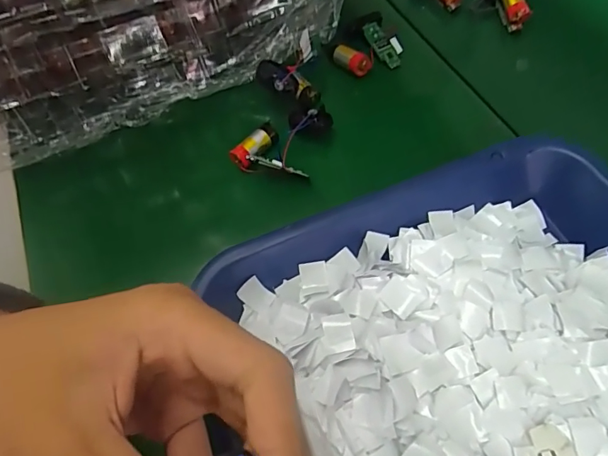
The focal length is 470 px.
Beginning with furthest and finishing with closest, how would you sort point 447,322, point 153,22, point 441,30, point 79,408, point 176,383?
1. point 441,30
2. point 153,22
3. point 447,322
4. point 176,383
5. point 79,408

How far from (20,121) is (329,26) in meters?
0.236

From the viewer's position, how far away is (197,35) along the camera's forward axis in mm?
326

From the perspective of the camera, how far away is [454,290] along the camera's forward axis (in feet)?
0.847

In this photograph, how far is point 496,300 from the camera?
0.827ft

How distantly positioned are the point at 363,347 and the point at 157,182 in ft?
0.838

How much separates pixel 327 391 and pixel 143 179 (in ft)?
0.863

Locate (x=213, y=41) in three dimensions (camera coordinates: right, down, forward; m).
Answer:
(-0.064, -0.133, 0.336)

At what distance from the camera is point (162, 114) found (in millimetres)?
372

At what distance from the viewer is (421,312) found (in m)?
0.250

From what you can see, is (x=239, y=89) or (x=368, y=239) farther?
(x=239, y=89)

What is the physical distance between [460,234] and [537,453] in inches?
4.51

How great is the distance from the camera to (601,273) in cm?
25.7

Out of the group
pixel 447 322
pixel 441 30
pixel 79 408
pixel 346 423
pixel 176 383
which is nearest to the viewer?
pixel 79 408

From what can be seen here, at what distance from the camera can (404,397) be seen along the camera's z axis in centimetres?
23.1

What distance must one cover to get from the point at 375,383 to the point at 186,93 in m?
0.260

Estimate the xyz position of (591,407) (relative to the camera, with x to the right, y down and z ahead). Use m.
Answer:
(0.137, 0.085, 0.224)

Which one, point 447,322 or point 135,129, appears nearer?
point 447,322

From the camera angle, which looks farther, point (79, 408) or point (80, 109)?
point (80, 109)

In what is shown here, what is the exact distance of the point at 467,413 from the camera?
0.229 m

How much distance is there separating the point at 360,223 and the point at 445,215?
0.172ft

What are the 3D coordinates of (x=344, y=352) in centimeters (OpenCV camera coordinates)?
(2.1, 6.4, 24.2)

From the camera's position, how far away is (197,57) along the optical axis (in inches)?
13.49
